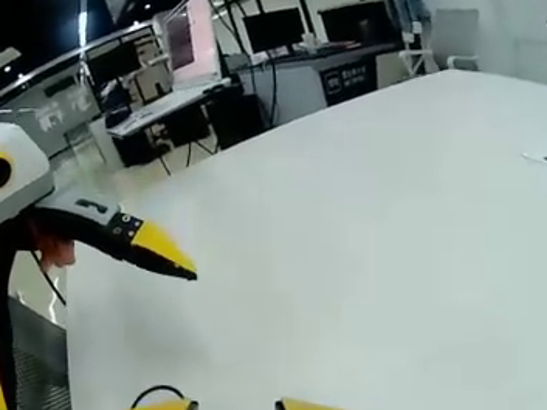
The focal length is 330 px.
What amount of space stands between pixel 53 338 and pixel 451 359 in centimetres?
34.7

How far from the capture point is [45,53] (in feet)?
12.389

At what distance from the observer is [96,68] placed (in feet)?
10.229

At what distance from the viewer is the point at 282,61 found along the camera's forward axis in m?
2.273

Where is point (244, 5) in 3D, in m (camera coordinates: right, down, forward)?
(-0.318, -2.965, 4.204)

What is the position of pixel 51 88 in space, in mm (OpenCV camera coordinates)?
(-3282, -1932, 4006)

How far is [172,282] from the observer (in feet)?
0.985

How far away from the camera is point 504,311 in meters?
0.179

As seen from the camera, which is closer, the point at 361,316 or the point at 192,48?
the point at 361,316

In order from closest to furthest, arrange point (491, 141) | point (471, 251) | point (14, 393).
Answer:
point (14, 393) < point (471, 251) < point (491, 141)

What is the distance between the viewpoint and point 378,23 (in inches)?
86.00

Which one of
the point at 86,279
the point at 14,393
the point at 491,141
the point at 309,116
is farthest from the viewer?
the point at 309,116

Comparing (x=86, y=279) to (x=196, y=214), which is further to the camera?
(x=196, y=214)

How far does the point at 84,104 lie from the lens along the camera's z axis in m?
4.282

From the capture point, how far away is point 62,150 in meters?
4.280

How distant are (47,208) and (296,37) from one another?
2.808 m

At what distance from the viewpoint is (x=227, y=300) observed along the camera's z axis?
0.852ft

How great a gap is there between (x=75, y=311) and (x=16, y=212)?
6.48 inches

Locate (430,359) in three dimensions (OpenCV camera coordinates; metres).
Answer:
(0.099, 0.090, 0.169)

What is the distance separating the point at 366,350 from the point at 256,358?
0.073 metres

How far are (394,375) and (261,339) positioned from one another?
9.6 cm

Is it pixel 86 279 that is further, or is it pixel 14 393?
pixel 86 279

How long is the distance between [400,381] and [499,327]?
0.081 metres
